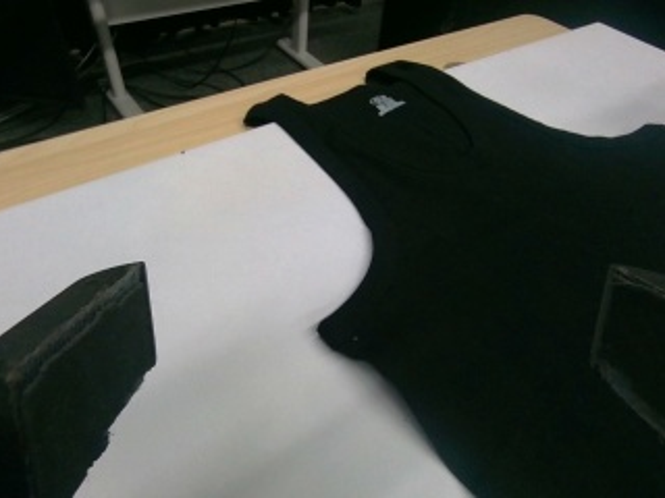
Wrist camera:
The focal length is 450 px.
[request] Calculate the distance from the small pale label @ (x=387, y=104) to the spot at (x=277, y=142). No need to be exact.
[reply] 0.12 metres.
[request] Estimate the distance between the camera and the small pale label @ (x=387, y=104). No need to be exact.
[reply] 0.41 metres.
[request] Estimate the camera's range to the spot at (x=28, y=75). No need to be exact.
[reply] 1.25 metres.
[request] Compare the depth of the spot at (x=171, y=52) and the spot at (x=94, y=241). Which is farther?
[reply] The spot at (x=171, y=52).
